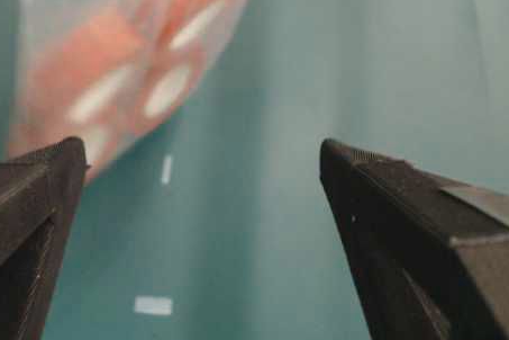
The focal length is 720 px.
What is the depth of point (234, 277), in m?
0.362
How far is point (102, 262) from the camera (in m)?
0.356
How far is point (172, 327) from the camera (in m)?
0.342
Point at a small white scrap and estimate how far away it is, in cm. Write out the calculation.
Location: (146, 304)
Opposite edges: (134, 304), (172, 307)
Span in pixels = √((172 - 134)² + (307 - 304)²) = 38 px
Actual span ≈ 1.9 cm
Depth = focal length · actual span / span in pixels = 720 · 1.9 / 38 = 36.0 cm
